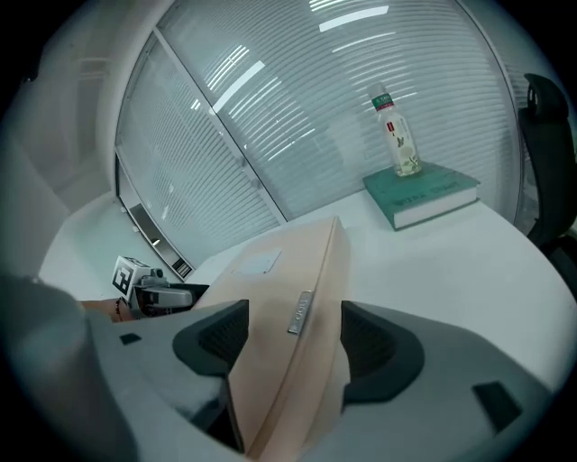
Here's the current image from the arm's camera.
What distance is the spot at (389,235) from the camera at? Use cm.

18.9 cm.

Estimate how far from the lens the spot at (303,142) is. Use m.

Around 0.380 m.

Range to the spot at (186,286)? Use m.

Depth: 0.242 m.

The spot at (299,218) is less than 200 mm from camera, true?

no

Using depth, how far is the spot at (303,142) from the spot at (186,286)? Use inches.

The distance is about 19.6 in.

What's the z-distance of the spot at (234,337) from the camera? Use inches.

Its depth is about 2.8 in.

